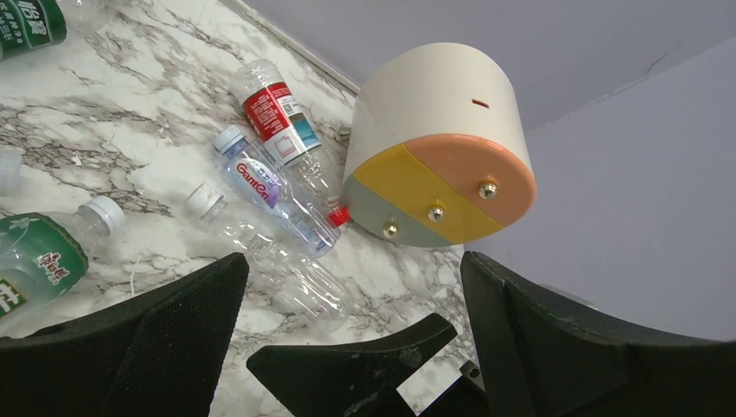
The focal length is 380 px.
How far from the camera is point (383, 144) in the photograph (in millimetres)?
427

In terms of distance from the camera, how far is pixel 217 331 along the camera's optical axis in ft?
0.400

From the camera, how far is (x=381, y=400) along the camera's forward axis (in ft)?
0.712

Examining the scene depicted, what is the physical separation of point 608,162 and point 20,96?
0.816 metres

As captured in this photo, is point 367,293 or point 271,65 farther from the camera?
point 367,293

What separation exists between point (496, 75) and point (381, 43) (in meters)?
0.231

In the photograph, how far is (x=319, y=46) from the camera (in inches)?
24.83

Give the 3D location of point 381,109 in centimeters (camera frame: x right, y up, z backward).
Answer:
(1.2, 12.9, -47.1)

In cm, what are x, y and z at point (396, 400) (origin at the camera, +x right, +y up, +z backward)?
(1.5, -11.0, -22.0)

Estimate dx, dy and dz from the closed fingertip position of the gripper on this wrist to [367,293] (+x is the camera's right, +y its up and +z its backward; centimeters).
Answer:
(0.2, -9.6, -39.3)

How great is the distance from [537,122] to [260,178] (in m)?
0.627

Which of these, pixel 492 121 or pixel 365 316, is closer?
pixel 492 121

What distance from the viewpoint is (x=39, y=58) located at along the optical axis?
33.9 centimetres

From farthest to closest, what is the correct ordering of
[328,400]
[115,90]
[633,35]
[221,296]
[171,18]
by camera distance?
[633,35] → [171,18] → [115,90] → [328,400] → [221,296]

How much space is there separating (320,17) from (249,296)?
0.436 metres

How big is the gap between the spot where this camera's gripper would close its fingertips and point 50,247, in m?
0.232

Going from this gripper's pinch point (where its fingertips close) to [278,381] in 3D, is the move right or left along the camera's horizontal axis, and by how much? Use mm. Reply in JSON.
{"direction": "left", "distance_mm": 39}

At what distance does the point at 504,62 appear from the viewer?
0.653 m

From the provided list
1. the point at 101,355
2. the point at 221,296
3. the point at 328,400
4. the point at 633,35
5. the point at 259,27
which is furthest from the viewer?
the point at 633,35

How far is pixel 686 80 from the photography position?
0.634 metres

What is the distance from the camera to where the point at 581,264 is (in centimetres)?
65.4

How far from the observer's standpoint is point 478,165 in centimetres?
41.7

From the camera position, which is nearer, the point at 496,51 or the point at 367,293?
the point at 367,293

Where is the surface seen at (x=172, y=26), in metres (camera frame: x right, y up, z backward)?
(-0.241, 0.226, -0.450)

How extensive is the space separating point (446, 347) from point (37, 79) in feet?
2.049

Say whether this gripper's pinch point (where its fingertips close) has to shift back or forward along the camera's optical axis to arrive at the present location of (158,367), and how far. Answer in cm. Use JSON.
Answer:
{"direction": "back", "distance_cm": 6.1}

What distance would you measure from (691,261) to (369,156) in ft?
1.663
